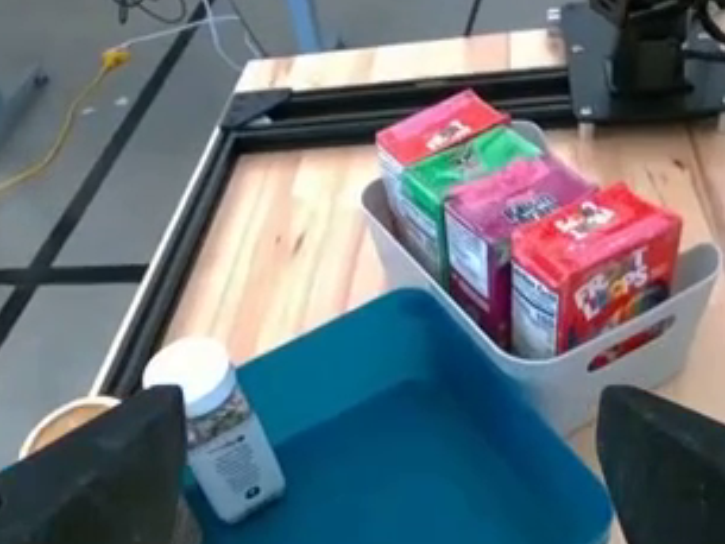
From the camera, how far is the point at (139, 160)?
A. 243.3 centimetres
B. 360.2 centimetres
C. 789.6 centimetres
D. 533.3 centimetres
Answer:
A
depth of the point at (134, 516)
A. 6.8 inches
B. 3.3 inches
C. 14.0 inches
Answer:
B
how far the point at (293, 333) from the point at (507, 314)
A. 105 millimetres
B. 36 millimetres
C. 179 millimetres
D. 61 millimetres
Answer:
C
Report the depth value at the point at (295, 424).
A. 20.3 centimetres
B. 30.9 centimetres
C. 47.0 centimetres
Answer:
C
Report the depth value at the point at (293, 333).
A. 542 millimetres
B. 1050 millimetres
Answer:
A
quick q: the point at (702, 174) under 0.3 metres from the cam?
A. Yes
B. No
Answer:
B
